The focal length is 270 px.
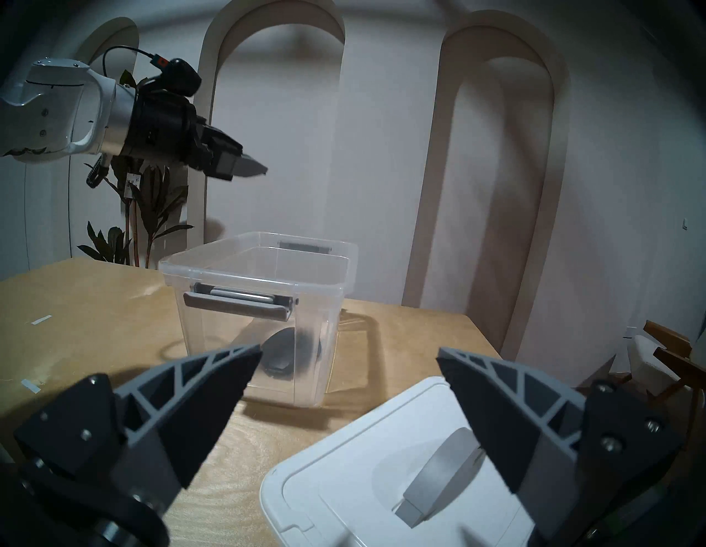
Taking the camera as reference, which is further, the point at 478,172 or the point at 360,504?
the point at 478,172

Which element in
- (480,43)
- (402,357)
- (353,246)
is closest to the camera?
(402,357)

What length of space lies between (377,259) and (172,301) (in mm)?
1101

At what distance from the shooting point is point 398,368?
0.41 meters

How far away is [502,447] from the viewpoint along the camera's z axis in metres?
0.07

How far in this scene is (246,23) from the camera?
138.9 cm

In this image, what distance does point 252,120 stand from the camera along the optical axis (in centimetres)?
153.0

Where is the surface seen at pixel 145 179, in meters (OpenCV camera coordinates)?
(-1.083, -0.492, 1.284)

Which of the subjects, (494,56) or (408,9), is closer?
(408,9)

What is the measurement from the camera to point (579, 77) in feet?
3.96

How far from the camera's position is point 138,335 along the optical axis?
0.41 meters

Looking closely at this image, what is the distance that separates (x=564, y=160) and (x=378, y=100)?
3.656 ft

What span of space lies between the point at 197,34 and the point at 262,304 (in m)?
1.89

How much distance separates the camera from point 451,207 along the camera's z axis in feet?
5.30

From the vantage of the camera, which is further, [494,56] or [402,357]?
[494,56]

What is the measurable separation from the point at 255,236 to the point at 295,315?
282 mm

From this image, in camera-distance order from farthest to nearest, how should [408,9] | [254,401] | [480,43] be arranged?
[480,43]
[408,9]
[254,401]

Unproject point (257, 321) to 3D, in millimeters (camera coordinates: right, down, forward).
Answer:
(-87, 48, 254)

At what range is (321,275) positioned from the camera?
0.50 meters

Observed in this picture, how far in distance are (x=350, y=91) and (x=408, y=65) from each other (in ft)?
1.09

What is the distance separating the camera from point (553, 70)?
1340 mm

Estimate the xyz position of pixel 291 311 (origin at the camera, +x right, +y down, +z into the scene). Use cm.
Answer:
(-5.1, 3.5, 23.5)

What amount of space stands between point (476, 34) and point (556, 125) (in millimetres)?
747
